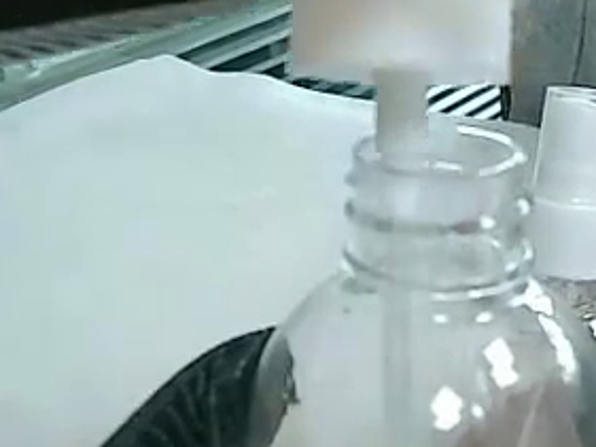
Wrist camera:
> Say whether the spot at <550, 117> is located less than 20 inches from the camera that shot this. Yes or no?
Yes.
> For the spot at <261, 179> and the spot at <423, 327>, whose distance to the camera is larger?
The spot at <261, 179>.
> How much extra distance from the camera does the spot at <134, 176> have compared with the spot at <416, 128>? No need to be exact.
Approx. 20 inches.
